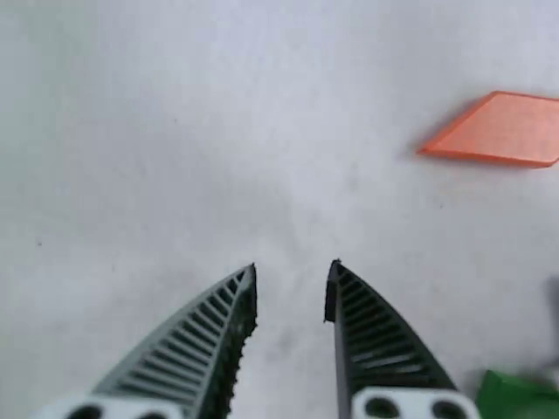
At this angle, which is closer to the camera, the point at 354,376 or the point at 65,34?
the point at 354,376

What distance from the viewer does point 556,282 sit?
0.150 m

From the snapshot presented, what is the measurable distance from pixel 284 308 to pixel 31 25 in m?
0.134

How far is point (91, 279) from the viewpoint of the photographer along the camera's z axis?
0.141 meters

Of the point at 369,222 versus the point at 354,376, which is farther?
the point at 369,222

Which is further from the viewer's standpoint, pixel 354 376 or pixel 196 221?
pixel 196 221

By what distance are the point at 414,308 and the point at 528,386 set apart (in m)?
0.050

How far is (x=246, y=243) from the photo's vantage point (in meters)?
0.143

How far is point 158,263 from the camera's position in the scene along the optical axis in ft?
0.466

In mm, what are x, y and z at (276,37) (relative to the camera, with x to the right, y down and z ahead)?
(-1, -62, 142)

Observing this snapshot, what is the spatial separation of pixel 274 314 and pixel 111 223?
0.067 metres

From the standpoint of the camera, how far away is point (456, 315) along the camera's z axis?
148mm

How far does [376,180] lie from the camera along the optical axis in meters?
0.145

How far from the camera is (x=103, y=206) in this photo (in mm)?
141

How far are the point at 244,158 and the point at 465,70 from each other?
87mm

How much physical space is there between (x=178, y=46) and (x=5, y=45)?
60 millimetres

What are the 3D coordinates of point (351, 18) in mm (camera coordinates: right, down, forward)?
(26, -69, 143)

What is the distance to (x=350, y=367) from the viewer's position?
3.32 inches

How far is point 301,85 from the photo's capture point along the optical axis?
143 mm

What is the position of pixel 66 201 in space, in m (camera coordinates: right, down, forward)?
(-0.075, -0.003, 0.140)

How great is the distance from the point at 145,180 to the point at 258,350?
0.074 m
